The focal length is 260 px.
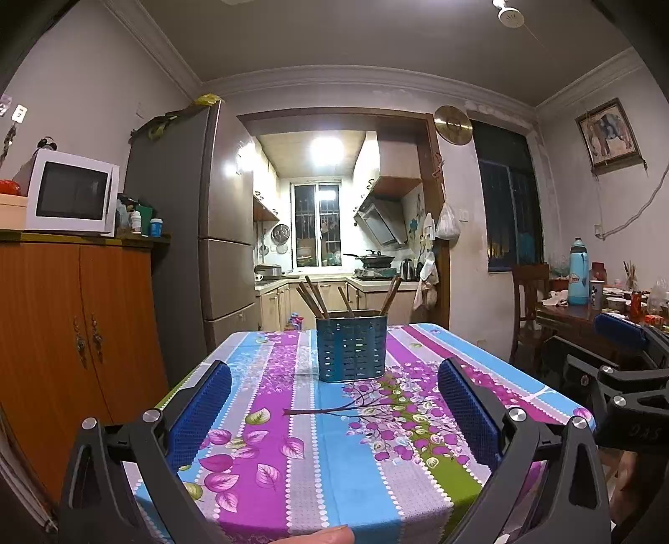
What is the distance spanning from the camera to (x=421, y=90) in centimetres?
157.4

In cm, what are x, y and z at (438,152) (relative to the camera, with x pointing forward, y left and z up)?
(161.8, -77.8, 98.5)

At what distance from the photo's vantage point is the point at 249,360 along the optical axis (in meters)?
0.639

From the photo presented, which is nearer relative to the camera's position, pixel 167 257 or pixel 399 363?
pixel 399 363

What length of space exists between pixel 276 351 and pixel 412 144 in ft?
6.535

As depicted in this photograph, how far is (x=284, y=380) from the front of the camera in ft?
1.743

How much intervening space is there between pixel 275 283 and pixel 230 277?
5.259 ft

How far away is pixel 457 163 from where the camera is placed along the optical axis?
1.632 meters

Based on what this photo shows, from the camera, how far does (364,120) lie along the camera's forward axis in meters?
1.679

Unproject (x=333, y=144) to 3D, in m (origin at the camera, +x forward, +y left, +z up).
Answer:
(2.634, -0.004, 1.599)

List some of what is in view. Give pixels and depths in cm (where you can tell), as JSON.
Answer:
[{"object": "striped floral tablecloth", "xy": [268, 460], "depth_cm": 27.6}, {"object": "orange cabinet", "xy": [80, 331]}, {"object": "blue perforated utensil holder", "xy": [351, 348], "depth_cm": 51.4}, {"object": "grey fridge", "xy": [197, 234], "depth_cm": 97.0}, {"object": "white microwave", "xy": [69, 193]}]

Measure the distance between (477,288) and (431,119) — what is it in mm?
1342

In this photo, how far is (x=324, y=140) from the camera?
8.222 ft

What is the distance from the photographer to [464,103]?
1.591 metres

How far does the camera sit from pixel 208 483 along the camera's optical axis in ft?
0.704

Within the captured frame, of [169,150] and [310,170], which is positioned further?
[310,170]

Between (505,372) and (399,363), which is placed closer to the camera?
(505,372)

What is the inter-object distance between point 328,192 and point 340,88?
7.600 feet
